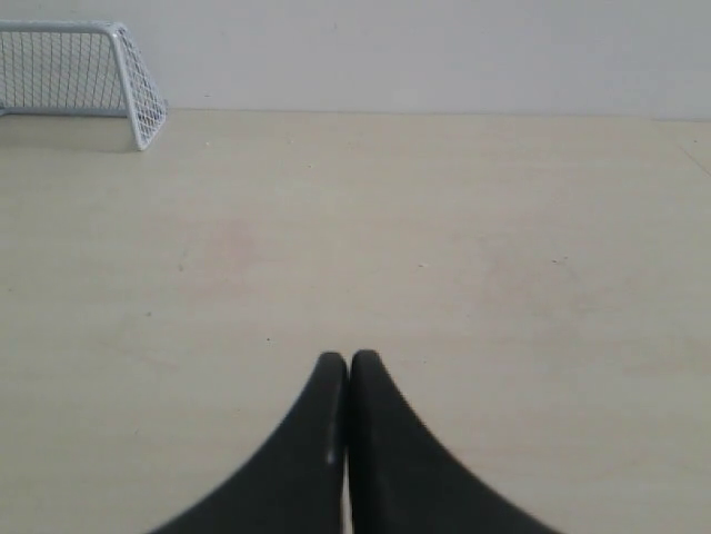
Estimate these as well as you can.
### Is pixel (534, 121) out past 0.4 m from the camera? Answer yes or no.
yes

### How far into the scene is pixel (479, 402), counting from the camera?
0.325 m

### What's the distance from my viewpoint to pixel (463, 165)?
0.562 m

### which one is more distant pixel (124, 160) or pixel (37, 268)
pixel (124, 160)

### I'd like the distance from the camera to pixel (631, 491).
0.282 m

### distance from camera to pixel (302, 346)?
0.357 m

